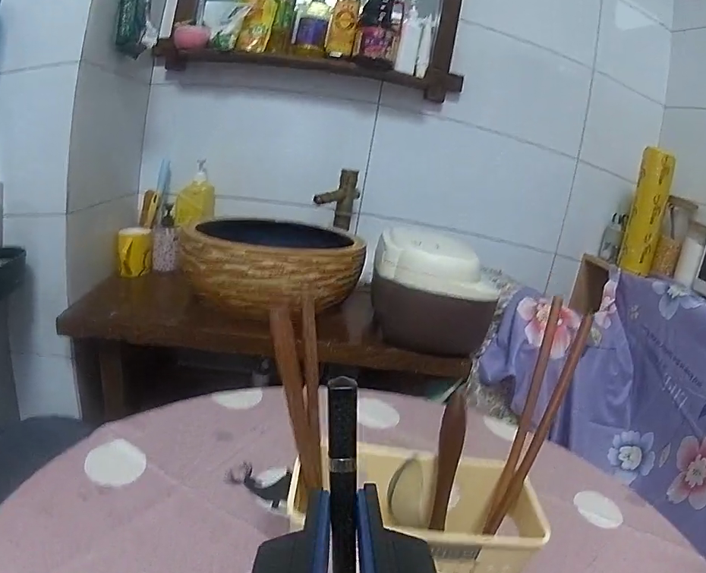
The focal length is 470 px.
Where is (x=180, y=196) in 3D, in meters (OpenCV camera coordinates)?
(-0.427, -0.239, 1.103)

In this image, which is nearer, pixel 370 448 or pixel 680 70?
pixel 370 448

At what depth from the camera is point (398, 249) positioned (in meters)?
0.807

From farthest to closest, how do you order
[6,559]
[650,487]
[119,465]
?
[650,487] → [119,465] → [6,559]

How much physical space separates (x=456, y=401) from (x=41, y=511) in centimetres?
38.2

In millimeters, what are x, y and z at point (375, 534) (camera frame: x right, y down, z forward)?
(5, 56, 95)

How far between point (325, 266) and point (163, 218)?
18.85 inches

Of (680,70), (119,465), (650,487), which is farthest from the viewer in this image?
(680,70)

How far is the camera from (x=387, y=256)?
824 mm

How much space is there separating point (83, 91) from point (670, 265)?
4.699 ft

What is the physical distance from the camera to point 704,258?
3.036ft

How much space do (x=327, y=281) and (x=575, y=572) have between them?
642 millimetres

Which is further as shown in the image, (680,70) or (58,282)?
(680,70)

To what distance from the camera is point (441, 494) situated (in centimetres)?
26.1

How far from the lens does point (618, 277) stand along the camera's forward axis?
44.15 inches

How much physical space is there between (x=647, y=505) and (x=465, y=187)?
947 millimetres

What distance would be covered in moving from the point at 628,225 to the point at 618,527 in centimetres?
94.9

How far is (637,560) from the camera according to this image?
37.6cm

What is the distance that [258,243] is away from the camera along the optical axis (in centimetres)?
109.7

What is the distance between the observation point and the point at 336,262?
2.839 ft

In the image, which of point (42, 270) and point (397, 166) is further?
point (397, 166)

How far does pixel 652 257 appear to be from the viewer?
1.098 metres

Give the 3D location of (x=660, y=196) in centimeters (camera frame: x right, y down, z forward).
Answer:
(82.2, -28.5, 104.9)
